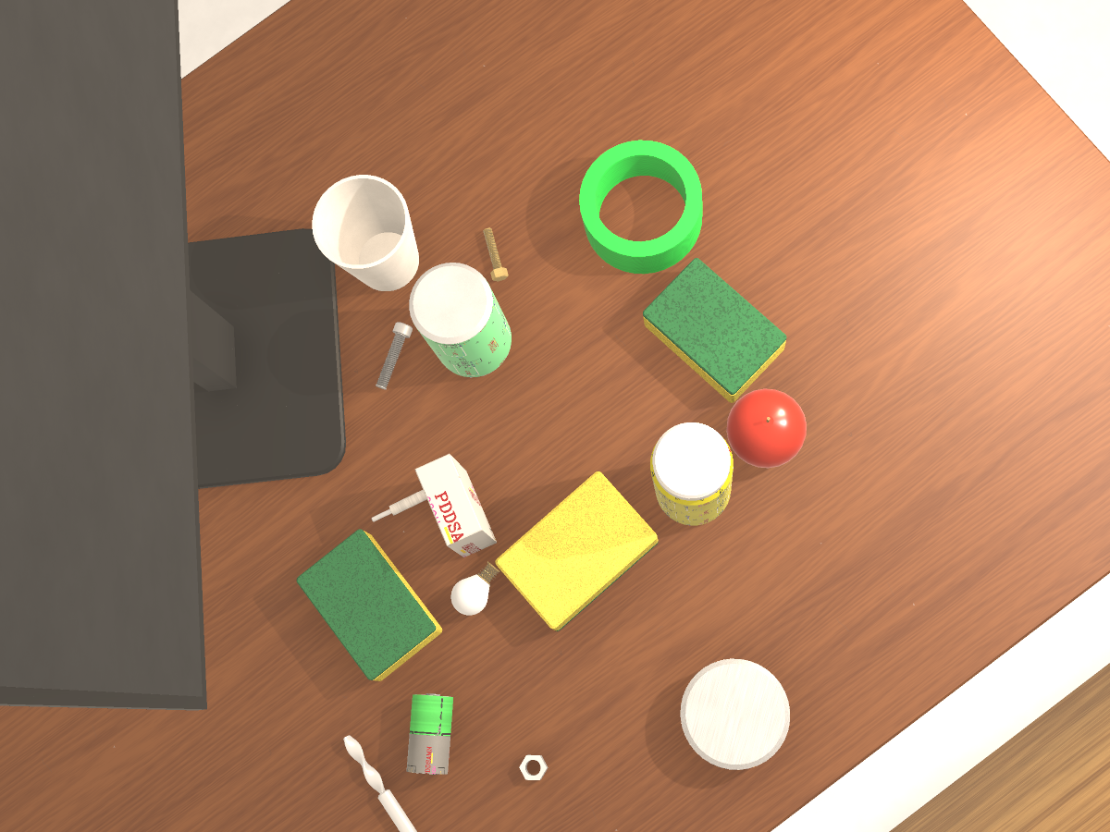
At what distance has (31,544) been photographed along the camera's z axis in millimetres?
816

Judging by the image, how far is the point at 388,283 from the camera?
4.107ft

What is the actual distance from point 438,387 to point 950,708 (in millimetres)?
1039

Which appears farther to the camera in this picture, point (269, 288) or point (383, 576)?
point (269, 288)

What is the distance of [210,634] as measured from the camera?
1.238 m

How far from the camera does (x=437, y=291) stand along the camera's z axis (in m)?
1.150

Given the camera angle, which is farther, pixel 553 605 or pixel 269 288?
pixel 269 288

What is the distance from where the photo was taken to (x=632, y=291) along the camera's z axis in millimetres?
1261

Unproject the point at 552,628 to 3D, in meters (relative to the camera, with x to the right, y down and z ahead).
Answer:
(-0.002, 0.169, 1.176)

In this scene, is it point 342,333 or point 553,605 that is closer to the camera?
point 553,605

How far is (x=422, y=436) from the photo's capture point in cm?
125.4

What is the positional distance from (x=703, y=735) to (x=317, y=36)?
27.78 inches

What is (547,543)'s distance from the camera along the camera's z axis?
46.82 inches

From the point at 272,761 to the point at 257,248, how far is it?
439 millimetres

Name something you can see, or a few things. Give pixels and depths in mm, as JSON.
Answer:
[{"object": "bolt", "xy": [393, 353], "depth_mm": 1260}, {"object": "nut", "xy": [525, 771], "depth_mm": 1179}]

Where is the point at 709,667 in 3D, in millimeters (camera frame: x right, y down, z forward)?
(122, 198, 1158)

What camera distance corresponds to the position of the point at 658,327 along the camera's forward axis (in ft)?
3.983

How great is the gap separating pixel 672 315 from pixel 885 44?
1.032 feet
